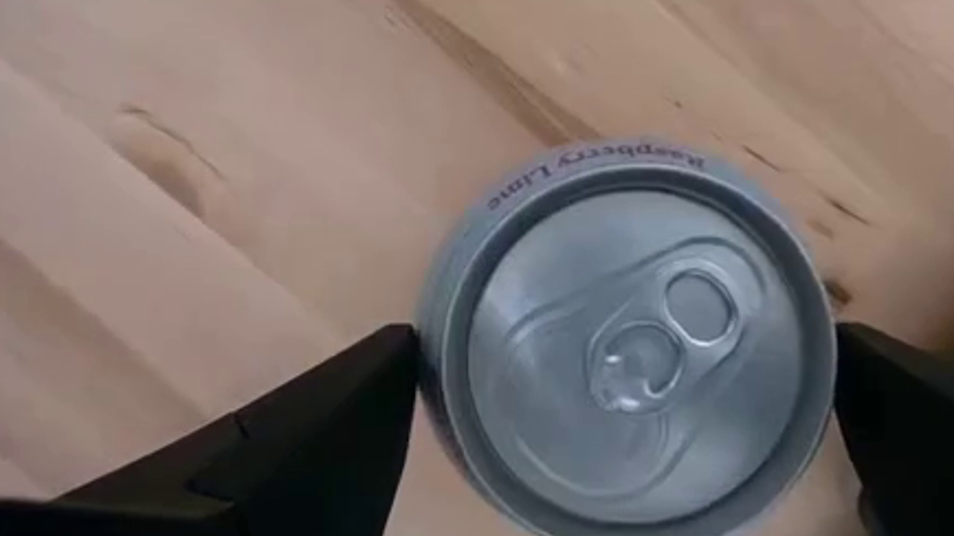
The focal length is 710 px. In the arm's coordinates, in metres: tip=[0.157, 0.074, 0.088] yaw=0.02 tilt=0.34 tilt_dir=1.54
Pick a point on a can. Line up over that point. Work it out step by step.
Can: pixel (625, 324)
Spot straight below the gripper: (630, 350)
Gap right in the picture ≈ -0.002 m
Gap up in the picture ≈ 0.006 m
Picture right, in the arm's axes = (cos(yaw), sin(yaw)) = (cos(0.02), sin(0.02)) = (1.000, 0.020)
Picture up, in the arm's axes = (-sin(yaw), cos(yaw)) = (-0.020, 1.000)
Move = gap right * picture right + gap up * picture up = -0.002 * (1.000, 0.020) + 0.006 * (-0.020, 1.000) = (-0.002, 0.006) m
Goal = tip + move = (0.157, 0.074) + (-0.002, 0.006) = (0.155, 0.080) m
Distance to move = sqrt((-0.002)^2 + 0.006^2) = 0.006 m
Lined up already (within 0.02 m)? 0.006 < 0.02, so yes
